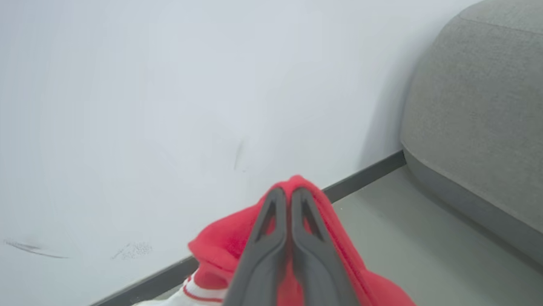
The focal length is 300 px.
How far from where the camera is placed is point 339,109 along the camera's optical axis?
44.8 cm

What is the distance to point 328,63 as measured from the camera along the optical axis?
392mm

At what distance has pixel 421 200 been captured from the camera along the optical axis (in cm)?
53.8

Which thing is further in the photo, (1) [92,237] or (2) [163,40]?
(1) [92,237]

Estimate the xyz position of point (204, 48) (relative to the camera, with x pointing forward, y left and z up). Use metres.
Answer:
(0.308, 0.068, 0.107)

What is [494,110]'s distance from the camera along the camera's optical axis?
33.3 centimetres

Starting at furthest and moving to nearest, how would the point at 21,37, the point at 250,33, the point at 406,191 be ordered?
the point at 406,191, the point at 250,33, the point at 21,37

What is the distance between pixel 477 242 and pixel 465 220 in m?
0.04

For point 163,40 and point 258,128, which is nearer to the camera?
point 163,40

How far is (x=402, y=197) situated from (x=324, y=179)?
0.540ft

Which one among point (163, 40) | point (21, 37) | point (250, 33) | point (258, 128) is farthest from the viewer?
point (258, 128)

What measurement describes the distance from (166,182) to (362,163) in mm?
354

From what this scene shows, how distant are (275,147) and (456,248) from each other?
13.20 inches

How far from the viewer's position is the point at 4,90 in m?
0.25

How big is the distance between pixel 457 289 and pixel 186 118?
435 mm

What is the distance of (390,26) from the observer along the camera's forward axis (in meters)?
0.41

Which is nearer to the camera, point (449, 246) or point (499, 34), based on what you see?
point (499, 34)

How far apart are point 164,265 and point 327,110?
0.33 metres

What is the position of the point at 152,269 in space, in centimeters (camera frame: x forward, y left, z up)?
(43.0, 16.9, -16.8)

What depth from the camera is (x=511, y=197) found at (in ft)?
1.15

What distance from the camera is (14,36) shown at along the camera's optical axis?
233 millimetres

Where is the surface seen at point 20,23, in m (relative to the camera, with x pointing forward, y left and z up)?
(0.231, 0.194, 0.100)

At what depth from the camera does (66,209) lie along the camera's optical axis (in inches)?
12.82
